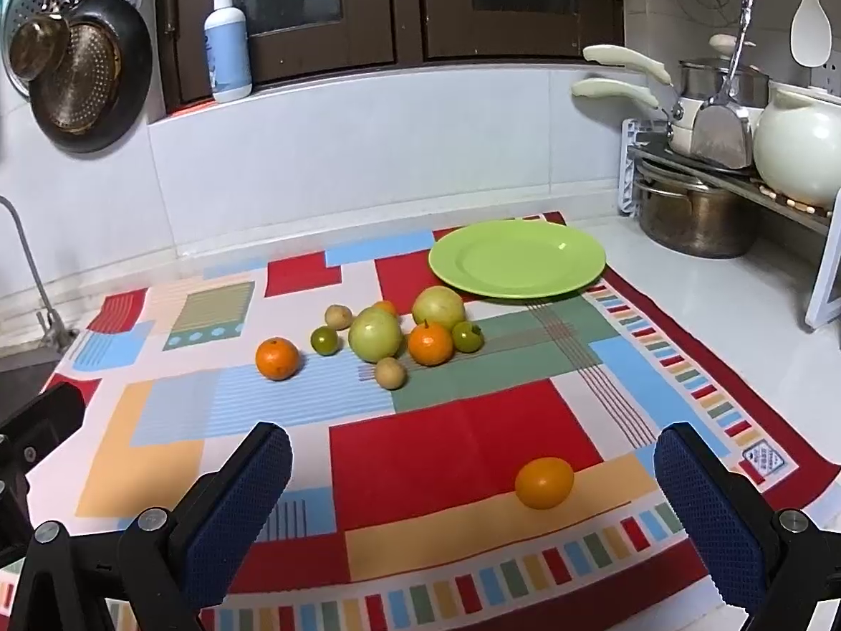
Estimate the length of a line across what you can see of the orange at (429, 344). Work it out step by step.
True size ≈ 4.0 cm
Edge pixels: (407, 344), (453, 344)
Size in pixels = 453 - 407 = 46 px
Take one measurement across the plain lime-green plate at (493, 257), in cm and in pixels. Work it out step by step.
True size ≈ 21.9 cm
Edge pixels: (429, 259), (604, 259)
Size in pixels = 604 - 429 = 175 px
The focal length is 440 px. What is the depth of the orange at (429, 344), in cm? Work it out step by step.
Distance from the camera = focal length × true size / size in pixels = 440 × 4.0 / 46 = 38.3 cm
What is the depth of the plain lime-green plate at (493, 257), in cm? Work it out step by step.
Distance from the camera = focal length × true size / size in pixels = 440 × 21.9 / 175 = 55.1 cm
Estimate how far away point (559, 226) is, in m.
0.620
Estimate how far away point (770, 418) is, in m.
0.300
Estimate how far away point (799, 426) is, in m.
0.288
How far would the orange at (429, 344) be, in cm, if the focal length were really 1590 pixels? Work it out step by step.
Distance from the camera = focal length × true size / size in pixels = 1590 × 4.0 / 46 = 138.3 cm
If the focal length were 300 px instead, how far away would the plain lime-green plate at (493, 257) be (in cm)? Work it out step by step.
Distance from the camera = focal length × true size / size in pixels = 300 × 21.9 / 175 = 37.5 cm
